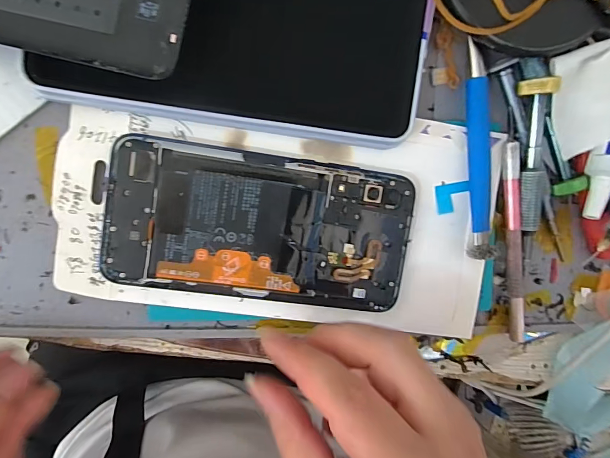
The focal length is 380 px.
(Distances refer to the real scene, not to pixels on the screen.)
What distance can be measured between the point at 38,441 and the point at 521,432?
1.577 feet

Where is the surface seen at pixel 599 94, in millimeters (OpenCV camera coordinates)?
(156, -72, 223)

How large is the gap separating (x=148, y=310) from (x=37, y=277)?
2.37 inches

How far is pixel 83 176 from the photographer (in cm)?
17.6

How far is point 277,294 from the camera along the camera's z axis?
198 millimetres

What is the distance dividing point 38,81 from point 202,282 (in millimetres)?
120

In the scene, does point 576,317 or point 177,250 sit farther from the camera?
point 576,317

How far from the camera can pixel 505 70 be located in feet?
0.724

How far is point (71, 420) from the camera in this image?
40.0cm

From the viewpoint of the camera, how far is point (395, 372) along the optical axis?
0.521 feet

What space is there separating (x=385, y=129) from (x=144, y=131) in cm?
12.2

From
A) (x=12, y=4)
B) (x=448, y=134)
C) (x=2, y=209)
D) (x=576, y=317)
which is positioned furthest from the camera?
(x=576, y=317)

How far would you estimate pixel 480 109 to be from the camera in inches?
8.50

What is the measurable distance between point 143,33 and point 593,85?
0.233 m

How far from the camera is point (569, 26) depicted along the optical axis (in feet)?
0.694

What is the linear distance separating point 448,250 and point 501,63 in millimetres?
104

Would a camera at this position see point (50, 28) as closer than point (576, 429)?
Yes

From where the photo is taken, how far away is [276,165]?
19.1 centimetres

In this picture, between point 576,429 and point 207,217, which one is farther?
point 576,429

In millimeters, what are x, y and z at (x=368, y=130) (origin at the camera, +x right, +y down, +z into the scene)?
(31, -50, 198)

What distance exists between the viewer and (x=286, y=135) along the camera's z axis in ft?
0.651

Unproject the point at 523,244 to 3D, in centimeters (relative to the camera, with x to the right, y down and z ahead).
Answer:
(12.5, 0.9, 23.6)

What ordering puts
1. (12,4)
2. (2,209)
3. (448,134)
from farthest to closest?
(448,134) → (2,209) → (12,4)
